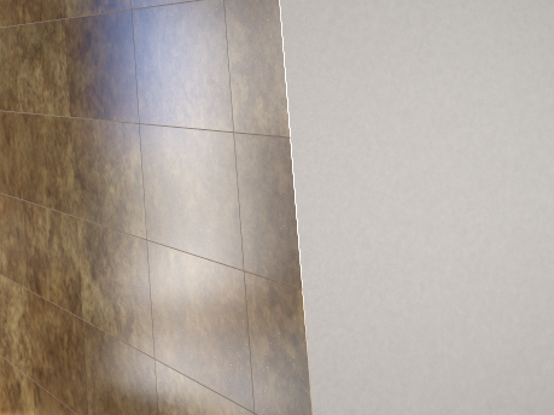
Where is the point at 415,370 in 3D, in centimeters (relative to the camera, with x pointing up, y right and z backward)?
(-39, 34, -283)

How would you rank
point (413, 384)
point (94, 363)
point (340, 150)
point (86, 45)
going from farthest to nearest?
point (94, 363), point (86, 45), point (413, 384), point (340, 150)

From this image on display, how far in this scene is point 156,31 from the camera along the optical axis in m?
3.10

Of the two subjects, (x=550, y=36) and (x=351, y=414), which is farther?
(x=550, y=36)

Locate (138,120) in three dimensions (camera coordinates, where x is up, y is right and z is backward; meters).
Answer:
(0.26, -0.43, -3.29)

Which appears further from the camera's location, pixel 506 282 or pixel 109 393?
pixel 109 393

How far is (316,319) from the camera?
265 cm

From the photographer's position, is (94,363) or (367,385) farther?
(94,363)

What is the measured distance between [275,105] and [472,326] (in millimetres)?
797

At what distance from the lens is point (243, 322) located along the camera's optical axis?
289cm

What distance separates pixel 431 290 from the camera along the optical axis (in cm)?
284

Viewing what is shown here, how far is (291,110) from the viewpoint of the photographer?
8.40ft

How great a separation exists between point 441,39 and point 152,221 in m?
1.07

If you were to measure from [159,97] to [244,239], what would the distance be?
0.57 metres

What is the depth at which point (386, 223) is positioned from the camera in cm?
274

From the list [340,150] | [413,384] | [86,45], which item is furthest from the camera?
[86,45]

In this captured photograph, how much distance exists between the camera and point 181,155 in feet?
10.1

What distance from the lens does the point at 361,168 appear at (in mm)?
2687

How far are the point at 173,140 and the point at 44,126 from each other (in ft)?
3.63

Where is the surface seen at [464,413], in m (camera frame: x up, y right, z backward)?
(-0.50, 0.47, -2.92)

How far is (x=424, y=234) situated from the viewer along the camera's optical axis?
281cm

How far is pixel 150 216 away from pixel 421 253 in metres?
0.90

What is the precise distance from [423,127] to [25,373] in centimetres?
240
